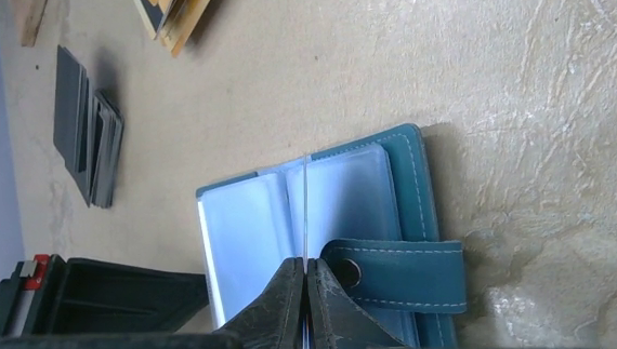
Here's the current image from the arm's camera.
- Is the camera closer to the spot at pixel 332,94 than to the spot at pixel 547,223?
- nope
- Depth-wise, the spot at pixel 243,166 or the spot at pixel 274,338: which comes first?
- the spot at pixel 274,338
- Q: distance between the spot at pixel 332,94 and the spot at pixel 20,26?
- 46.6 cm
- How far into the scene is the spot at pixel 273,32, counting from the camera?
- 22.3 cm
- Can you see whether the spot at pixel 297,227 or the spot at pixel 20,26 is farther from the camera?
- the spot at pixel 20,26
